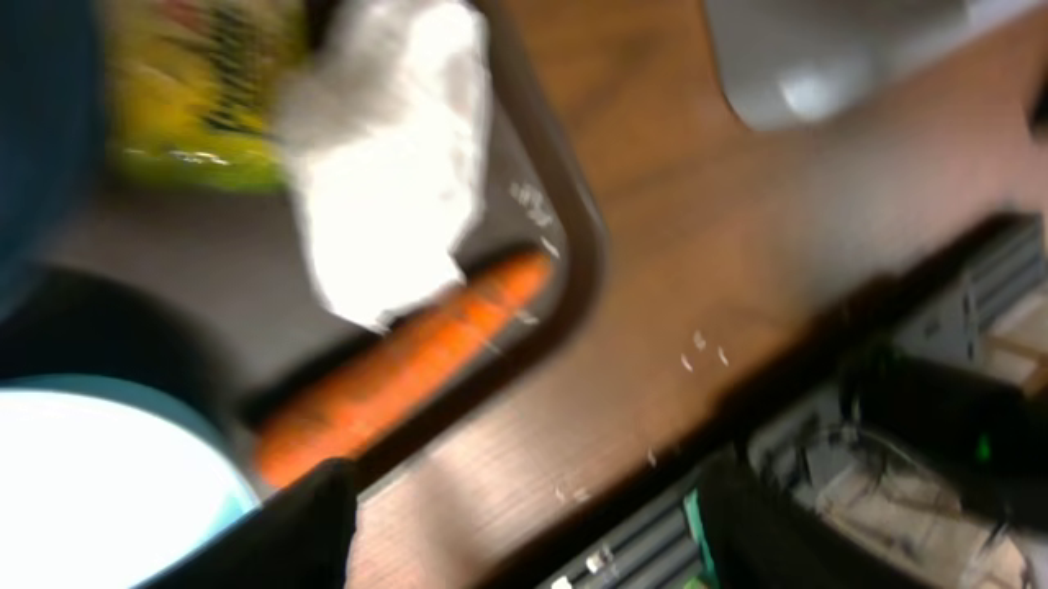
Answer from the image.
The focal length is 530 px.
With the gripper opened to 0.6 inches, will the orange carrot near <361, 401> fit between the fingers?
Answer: No.
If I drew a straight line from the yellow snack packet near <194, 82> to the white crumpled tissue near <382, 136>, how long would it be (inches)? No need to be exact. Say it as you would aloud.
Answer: Two inches.
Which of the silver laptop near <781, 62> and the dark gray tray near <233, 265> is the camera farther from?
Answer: The silver laptop.
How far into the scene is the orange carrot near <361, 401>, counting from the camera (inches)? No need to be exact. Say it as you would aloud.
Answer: Eight inches.
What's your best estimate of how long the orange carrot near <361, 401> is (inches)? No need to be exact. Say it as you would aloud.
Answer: Six inches.
